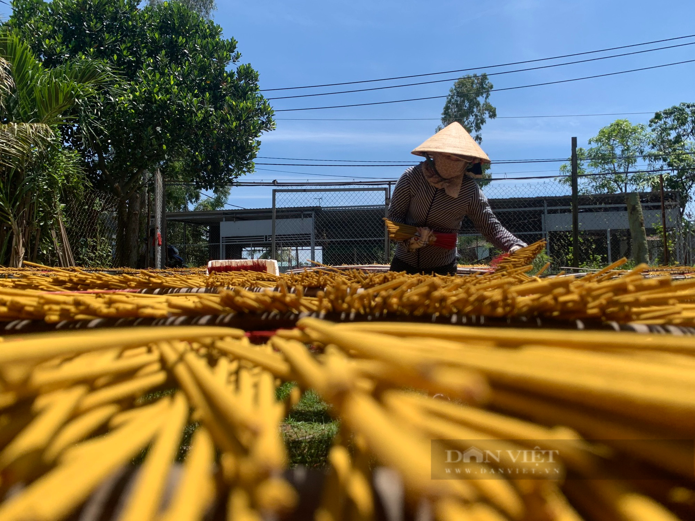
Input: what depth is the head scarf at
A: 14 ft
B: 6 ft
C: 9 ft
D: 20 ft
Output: C
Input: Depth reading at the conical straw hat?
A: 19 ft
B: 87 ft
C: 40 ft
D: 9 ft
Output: D
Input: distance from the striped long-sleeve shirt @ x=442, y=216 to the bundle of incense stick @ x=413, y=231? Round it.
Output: 1 ft.
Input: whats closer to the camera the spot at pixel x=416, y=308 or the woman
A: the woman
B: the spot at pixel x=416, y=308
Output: B
